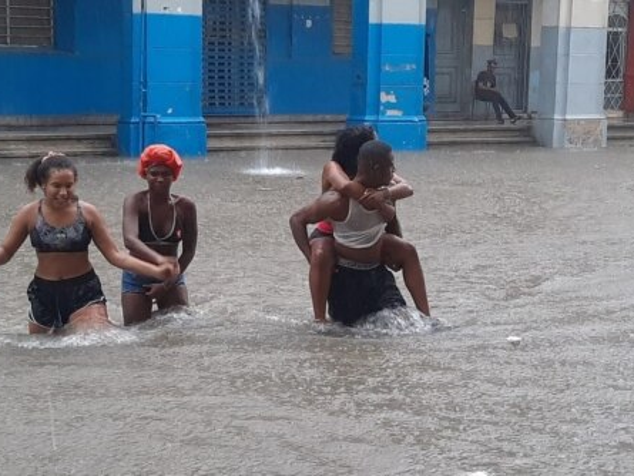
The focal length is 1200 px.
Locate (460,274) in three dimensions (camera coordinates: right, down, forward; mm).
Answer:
(981, 248, 8178)

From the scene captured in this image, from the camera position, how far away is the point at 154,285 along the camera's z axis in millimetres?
6296

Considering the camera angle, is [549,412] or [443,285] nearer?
[549,412]

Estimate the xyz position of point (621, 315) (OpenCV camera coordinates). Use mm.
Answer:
(1712, 436, 6763)

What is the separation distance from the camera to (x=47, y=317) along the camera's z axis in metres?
5.98

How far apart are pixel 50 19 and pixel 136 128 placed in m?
3.02

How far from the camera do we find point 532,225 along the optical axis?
1057 cm

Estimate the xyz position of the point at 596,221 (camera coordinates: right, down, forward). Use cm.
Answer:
(252, -15, 1084)

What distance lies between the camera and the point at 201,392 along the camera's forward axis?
16.5ft

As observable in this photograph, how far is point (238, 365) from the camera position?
18.2 ft

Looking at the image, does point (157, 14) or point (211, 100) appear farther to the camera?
point (211, 100)

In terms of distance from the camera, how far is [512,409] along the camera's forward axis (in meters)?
4.86

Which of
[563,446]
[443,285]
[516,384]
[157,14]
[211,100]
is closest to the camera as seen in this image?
[563,446]

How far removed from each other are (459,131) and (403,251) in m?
15.1

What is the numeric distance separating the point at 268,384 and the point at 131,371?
25.4 inches

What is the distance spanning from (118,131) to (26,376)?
41.2ft

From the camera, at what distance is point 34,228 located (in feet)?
19.3

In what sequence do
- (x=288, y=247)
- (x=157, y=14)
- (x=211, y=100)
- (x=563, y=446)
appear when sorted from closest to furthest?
(x=563, y=446) < (x=288, y=247) < (x=157, y=14) < (x=211, y=100)

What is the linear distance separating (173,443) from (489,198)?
8.77 m

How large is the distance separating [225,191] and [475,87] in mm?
11055

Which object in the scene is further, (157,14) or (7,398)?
(157,14)

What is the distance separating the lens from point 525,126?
71.9 ft

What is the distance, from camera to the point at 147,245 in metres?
6.22
